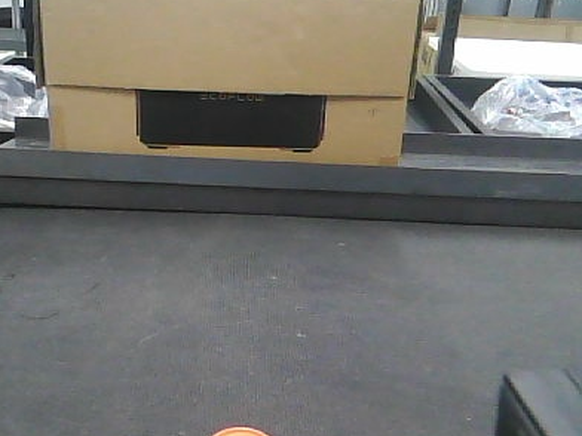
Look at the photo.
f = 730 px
For this photo, is the surface at (334, 346) or the surface at (322, 79) closer to the camera?
Answer: surface at (334, 346)
Estimate the camera's range to the surface at (444, 255). (Unit: cm) Number only.
Answer: 90.2
Which sits in front relative to the camera, the surface at (40, 192) or the surface at (192, 371)?
Answer: surface at (192, 371)
